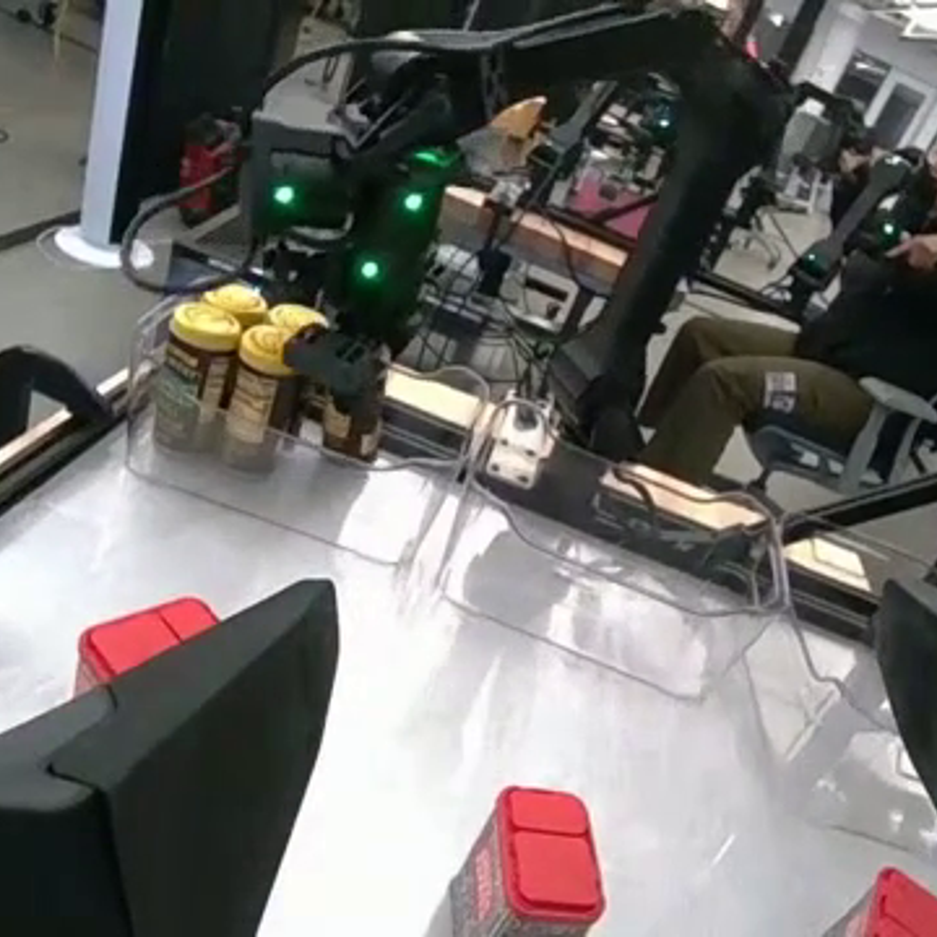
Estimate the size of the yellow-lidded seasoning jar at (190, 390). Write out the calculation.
Physical span ≈ 11.2 cm
Edges: (176, 449), (212, 307)
Apparent span = √((212 − 176)² + (449 − 307)²) = 146 px
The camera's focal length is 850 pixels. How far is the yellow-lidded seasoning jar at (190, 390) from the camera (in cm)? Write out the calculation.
Distance from the camera = focal length × physical span ÷ apparent span = 850 × 11.2 ÷ 146 = 65.2 cm
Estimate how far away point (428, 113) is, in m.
0.52
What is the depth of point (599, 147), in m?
1.94
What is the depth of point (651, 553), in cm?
78.9
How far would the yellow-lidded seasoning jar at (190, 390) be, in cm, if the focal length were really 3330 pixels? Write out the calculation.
Distance from the camera = focal length × physical span ÷ apparent span = 3330 × 11.2 ÷ 146 = 255.5 cm
